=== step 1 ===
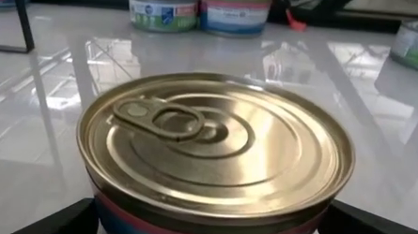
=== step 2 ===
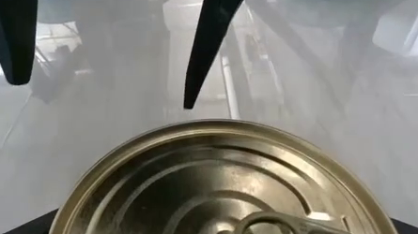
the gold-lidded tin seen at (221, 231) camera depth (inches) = 3
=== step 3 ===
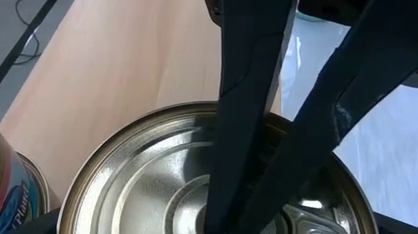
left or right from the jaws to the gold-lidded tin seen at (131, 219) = left
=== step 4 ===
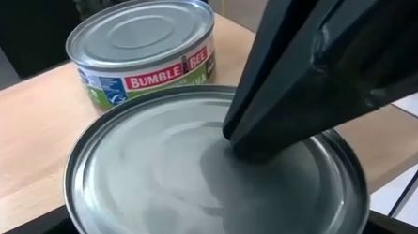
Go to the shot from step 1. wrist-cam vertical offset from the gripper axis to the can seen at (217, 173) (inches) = up 1
